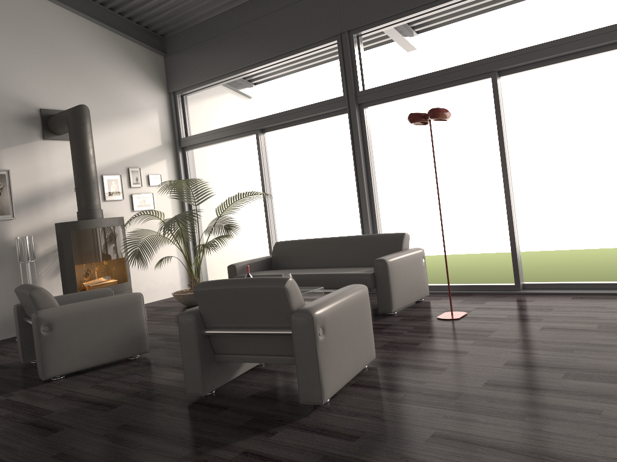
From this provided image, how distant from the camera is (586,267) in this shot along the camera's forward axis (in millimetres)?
6333

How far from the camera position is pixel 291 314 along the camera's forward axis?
289cm

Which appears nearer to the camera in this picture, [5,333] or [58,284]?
[5,333]

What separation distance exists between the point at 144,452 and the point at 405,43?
6.42 m

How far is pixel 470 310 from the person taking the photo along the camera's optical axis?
479 cm

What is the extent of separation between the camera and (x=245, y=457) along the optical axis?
2389 mm

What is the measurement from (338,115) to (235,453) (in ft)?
15.6

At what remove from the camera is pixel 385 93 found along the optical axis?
598 centimetres

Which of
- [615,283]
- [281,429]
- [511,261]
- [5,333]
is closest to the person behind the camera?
[281,429]

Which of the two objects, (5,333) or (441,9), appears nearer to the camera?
(441,9)

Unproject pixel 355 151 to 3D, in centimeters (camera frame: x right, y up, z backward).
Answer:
(55, 69, -626)

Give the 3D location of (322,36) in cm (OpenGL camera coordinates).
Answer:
(16, 209, -640)

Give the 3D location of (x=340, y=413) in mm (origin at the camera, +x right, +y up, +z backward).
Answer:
(167, -1054, -2764)

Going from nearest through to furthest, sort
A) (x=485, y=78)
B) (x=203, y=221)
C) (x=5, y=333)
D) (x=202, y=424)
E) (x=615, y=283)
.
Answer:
(x=202, y=424), (x=615, y=283), (x=485, y=78), (x=5, y=333), (x=203, y=221)

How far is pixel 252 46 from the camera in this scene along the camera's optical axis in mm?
7072

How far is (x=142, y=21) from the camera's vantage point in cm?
774

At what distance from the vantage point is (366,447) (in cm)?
235

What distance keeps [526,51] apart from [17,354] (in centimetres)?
567

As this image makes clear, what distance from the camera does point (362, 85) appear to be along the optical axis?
631cm

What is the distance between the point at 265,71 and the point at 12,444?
24.0 ft

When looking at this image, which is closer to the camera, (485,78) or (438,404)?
(438,404)

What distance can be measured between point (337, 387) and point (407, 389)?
396mm

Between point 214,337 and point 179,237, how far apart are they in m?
4.81
